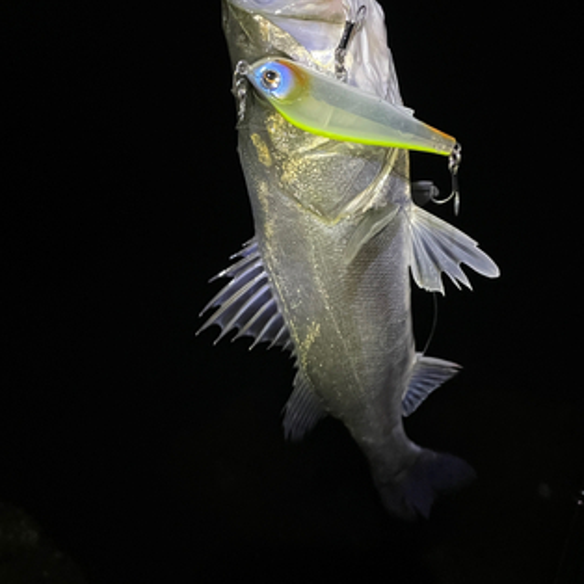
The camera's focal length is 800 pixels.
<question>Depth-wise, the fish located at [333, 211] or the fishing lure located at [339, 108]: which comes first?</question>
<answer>fishing lure</answer>
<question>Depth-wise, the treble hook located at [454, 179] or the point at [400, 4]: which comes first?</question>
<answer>treble hook located at [454, 179]</answer>
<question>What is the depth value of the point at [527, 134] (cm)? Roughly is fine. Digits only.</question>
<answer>68</answer>
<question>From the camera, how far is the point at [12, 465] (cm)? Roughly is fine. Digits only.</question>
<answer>76</answer>
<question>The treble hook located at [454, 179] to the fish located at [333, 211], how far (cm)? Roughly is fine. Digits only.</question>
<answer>9</answer>
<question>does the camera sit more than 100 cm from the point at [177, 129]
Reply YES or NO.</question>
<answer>NO</answer>
